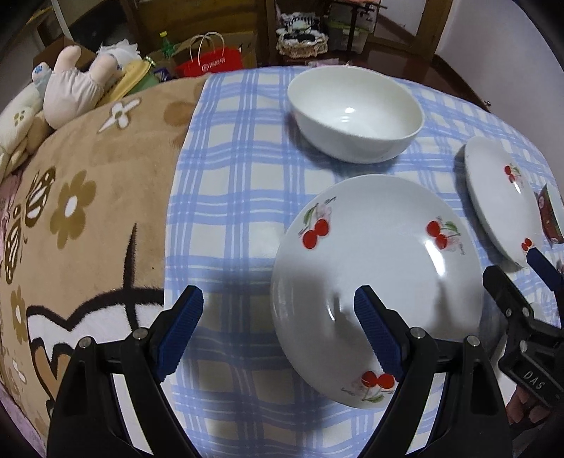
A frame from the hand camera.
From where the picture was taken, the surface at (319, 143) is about 17.8 cm away.
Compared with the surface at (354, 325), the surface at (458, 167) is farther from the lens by 4.1 cm.
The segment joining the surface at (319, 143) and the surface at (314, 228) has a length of 7.5 cm.
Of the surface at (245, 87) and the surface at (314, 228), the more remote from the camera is the surface at (245, 87).
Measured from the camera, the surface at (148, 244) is 17.6 cm away.
